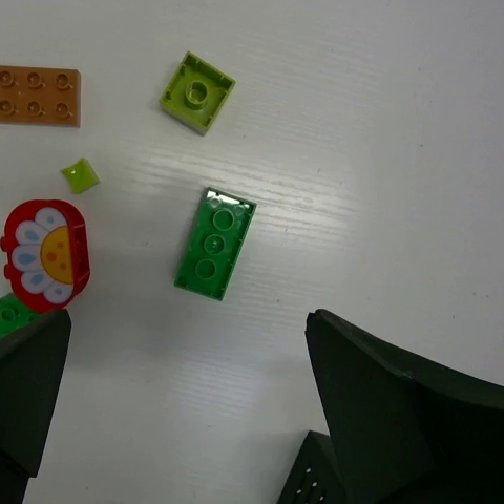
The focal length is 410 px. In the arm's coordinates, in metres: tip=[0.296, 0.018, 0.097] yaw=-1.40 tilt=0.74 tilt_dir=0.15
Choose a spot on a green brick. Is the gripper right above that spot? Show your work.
Green brick: pixel (215, 242)
Spot straight below the gripper: (185, 271)
Offset right in the picture ≈ 0.018 m
Offset up in the picture ≈ 0.018 m
Picture right, in the arm's axes = (cos(yaw), sin(yaw)) = (cos(-1.40), sin(-1.40)) = (0.170, -0.985)
Picture up, in the arm's axes = (-sin(yaw), cos(yaw)) = (0.985, 0.170)
Move = offset right × picture right + offset up × picture up = 0.018 × (0.170, -0.985) + 0.018 × (0.985, 0.170) = (0.021, -0.015) m
New position = tip + move = (0.296, 0.018) + (0.021, -0.015) = (0.317, 0.003) m
Distance to move = √(0.021² + (-0.015)²) = 0.026 m
Lined up (within 0.02 m)? 0.026 ≥ 0.02, so no
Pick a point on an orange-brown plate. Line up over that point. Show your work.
Orange-brown plate: pixel (24, 93)
Spot straight below the gripper: (185, 271)
Offset right in the picture ≈ -0.092 m
Offset up in the picture ≈ 0.106 m
Picture right, in the arm's axes = (cos(yaw), sin(yaw)) = (cos(-1.40), sin(-1.40)) = (0.170, -0.985)
Picture up, in the arm's axes = (-sin(yaw), cos(yaw)) = (0.985, 0.170)
Move = offset right × picture right + offset up × picture up = -0.092 × (0.170, -0.985) + 0.106 × (0.985, 0.170) = (0.089, 0.109) m
New position = tip + move = (0.296, 0.018) + (0.089, 0.109) = (0.385, 0.127) m
Distance to move = √(0.089² + 0.109²) = 0.141 m
Already lined up (within 0.02 m)? 0.141 ≥ 0.02, so no
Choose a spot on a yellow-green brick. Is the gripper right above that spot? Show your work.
Yellow-green brick: pixel (197, 93)
Spot straight below the gripper: (185, 271)
Offset right in the picture ≈ 0.008 m
Offset up in the picture ≈ 0.104 m
Picture right, in the arm's axes = (cos(yaw), sin(yaw)) = (cos(-1.40), sin(-1.40)) = (0.170, -0.985)
Picture up, in the arm's axes = (-sin(yaw), cos(yaw)) = (0.985, 0.170)
Move = offset right × picture right + offset up × picture up = 0.008 × (0.170, -0.985) + 0.104 × (0.985, 0.170) = (0.104, 0.010) m
New position = tip + move = (0.296, 0.018) + (0.104, 0.010) = (0.400, 0.028) m
Distance to move = √(0.104² + 0.010²) = 0.104 m
Lined up (within 0.02 m)? 0.104 ≥ 0.02, so no
